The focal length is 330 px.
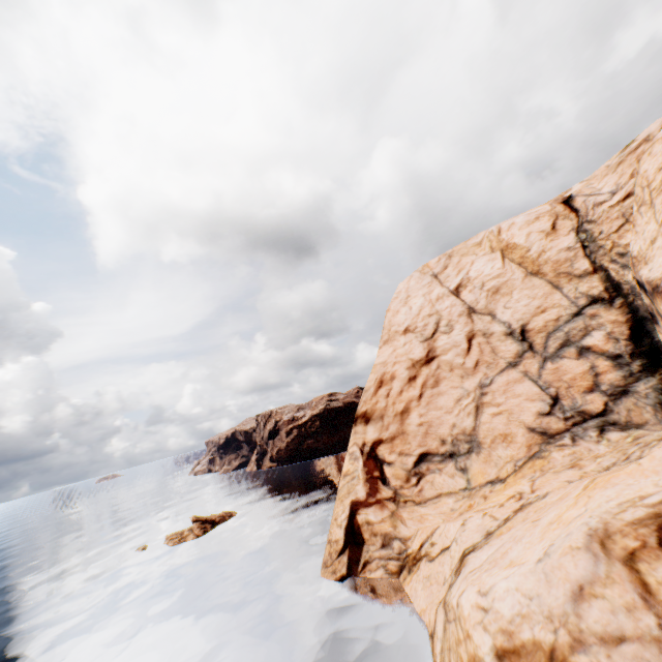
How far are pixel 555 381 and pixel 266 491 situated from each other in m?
54.1

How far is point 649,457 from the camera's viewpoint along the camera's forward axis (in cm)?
1252

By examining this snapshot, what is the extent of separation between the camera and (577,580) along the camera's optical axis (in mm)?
10086

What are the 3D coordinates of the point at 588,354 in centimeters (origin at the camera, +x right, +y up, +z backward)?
(1984, -180, -2555)

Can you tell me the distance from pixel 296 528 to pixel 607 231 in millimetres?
41867

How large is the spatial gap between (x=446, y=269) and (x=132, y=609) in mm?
46713

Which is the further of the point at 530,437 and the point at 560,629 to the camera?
the point at 530,437

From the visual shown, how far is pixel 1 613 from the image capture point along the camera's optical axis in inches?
1422

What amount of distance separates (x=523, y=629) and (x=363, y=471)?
74.9 ft

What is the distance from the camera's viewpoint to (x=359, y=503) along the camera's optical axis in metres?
28.8

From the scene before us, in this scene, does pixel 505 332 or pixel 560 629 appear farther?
pixel 505 332

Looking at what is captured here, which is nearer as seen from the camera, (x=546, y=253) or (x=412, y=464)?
(x=546, y=253)

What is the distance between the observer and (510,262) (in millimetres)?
32594

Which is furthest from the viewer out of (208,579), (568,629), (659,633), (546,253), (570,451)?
(208,579)

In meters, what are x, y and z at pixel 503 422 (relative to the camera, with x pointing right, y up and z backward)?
(14.56, -7.74, -27.98)

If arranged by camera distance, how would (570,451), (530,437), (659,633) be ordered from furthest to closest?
(530,437) → (570,451) → (659,633)

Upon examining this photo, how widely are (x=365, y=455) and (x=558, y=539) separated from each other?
971 inches

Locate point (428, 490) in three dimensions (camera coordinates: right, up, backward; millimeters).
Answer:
(9081, -14846, -30750)

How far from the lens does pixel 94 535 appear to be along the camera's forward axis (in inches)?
2518

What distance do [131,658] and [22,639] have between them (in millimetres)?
15956

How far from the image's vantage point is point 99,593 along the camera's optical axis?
34.8 metres

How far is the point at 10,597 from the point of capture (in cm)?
4075

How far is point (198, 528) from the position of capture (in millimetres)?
46594
